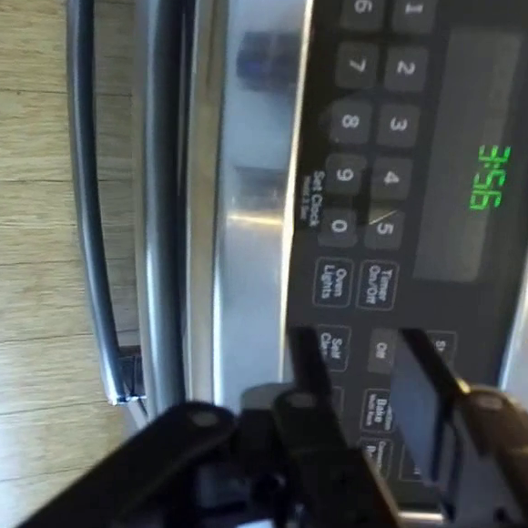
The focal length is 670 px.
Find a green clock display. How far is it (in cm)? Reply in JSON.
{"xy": [491, 155], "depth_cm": 24.3}
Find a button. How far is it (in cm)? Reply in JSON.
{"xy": [414, 12], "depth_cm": 22.5}
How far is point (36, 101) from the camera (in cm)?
103.0
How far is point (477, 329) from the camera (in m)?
0.27
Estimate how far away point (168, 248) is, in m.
0.35
